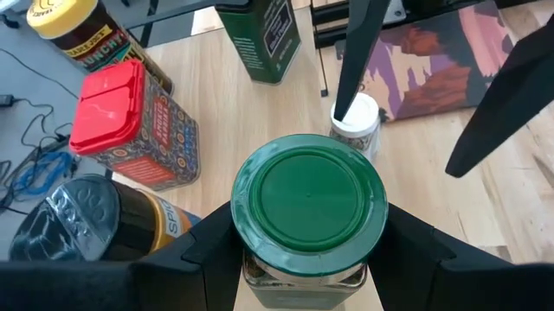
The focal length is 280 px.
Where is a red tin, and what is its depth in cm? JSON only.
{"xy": [130, 125], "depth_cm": 16.4}
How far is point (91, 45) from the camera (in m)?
0.205
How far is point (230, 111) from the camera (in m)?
0.252
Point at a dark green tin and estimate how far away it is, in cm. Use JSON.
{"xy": [259, 34], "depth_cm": 20.6}
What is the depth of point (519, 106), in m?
0.100
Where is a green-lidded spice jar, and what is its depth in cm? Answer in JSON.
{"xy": [309, 200], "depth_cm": 7.7}
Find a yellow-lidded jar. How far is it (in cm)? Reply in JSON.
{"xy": [74, 31], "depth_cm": 19.3}
